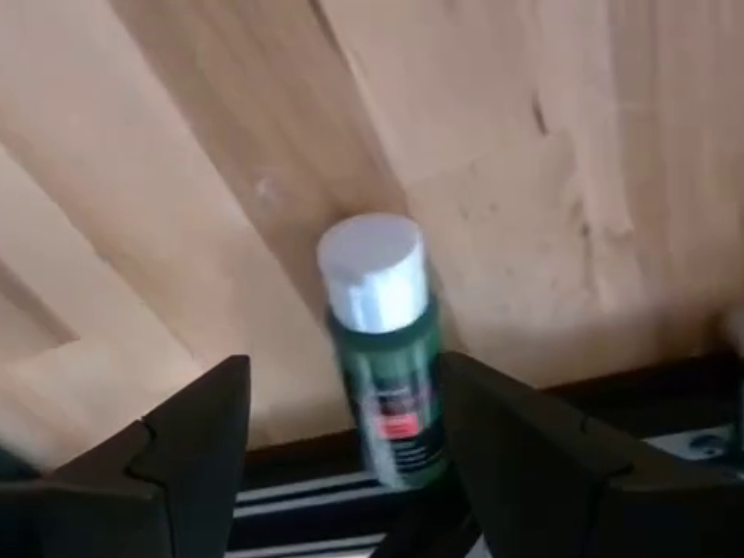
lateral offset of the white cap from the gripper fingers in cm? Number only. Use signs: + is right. +0.6
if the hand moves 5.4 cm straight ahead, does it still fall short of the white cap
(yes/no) No.
